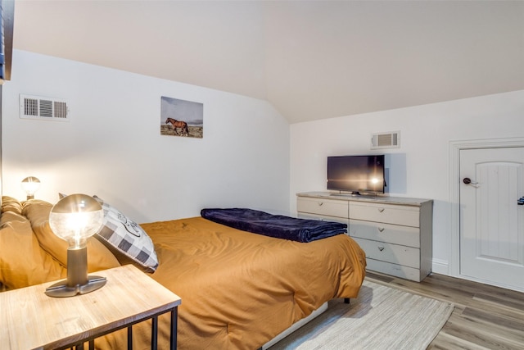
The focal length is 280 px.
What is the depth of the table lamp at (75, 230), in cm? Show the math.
Edges: (75, 194), (75, 295)
Real span ≈ 38.0 cm
Span in pixels = 295 - 194 = 101 px
Depth = focal length * real span / span in pixels = 280 * 38.0 / 101 = 105.3 cm
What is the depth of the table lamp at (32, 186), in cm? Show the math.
Edges: (30, 176), (30, 199)
Real span ≈ 19.5 cm
Span in pixels = 199 - 176 = 23 px
Depth = focal length * real span / span in pixels = 280 * 19.5 / 23 = 237.4 cm
